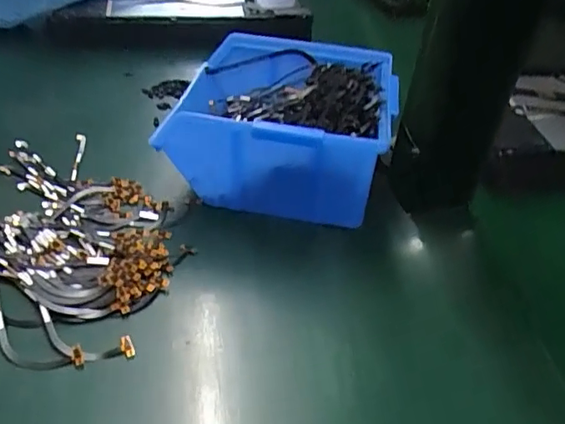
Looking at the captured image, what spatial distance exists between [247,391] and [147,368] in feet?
0.523

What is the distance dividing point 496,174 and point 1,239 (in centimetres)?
31.6

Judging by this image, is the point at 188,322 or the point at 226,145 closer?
the point at 188,322

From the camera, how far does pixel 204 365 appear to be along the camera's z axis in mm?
244

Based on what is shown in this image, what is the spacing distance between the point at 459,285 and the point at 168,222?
0.185 m

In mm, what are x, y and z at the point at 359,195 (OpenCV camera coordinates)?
(44, -9, 310)

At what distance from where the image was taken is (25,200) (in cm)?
32.3

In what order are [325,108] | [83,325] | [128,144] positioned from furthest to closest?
[128,144] > [325,108] > [83,325]

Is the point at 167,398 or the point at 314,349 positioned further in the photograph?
the point at 314,349

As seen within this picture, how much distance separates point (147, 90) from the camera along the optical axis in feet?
1.430

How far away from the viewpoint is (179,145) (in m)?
0.301

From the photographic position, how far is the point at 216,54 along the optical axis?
38.9 centimetres

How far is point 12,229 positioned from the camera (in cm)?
29.6

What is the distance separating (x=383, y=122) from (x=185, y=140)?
0.111 meters

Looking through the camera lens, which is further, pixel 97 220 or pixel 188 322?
pixel 97 220

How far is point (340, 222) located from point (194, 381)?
0.130m

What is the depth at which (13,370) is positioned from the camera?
235 millimetres

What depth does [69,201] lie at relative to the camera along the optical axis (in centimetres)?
32.2

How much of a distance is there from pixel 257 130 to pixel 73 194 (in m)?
0.128

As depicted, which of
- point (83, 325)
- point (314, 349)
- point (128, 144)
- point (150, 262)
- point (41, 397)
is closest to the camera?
point (41, 397)

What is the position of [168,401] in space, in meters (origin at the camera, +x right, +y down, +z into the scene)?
(-0.048, 0.080, 0.230)

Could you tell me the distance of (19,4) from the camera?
1.731 feet

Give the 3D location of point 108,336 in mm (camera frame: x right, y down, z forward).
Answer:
(-81, 58, 249)
